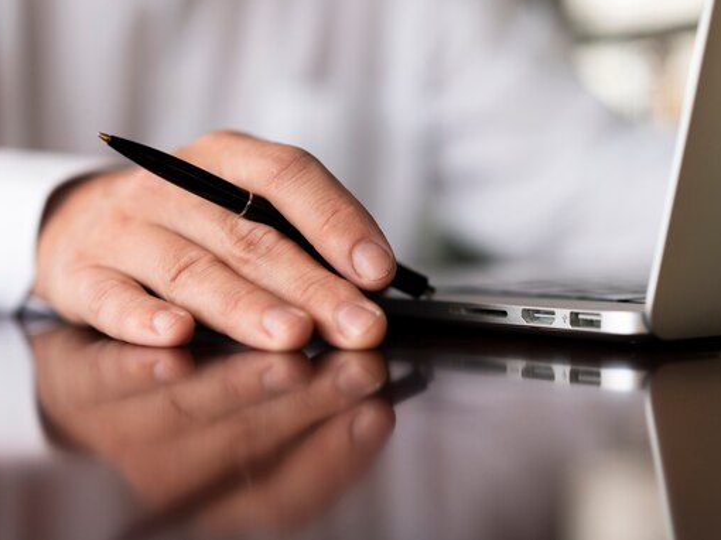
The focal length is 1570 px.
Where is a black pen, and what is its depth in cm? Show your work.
Position in the image: (241, 204)
Endpoints: (99, 133), (430, 291)
Span in the image = √((430 - 99)² + (291 - 133)²) = 367 px
Physical span ≈ 13.2 cm
Distance = focal length · physical span / span in the image = 1570 · 13.2 / 367 = 56.5 cm
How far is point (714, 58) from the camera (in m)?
0.494
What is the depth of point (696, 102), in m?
0.499
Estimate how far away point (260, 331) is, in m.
0.562
